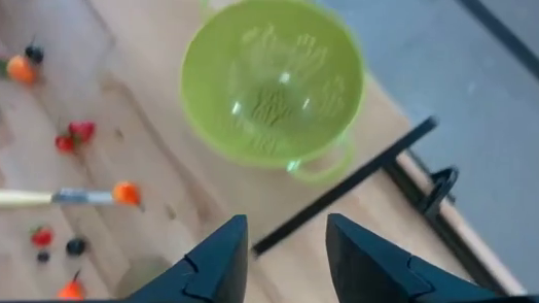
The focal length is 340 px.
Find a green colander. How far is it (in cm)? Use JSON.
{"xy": [272, 68], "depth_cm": 32.7}
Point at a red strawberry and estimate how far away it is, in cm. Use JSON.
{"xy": [80, 127], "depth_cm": 47.3}
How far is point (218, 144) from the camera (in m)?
0.265
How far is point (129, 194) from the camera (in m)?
0.454
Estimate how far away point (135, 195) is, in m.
0.460
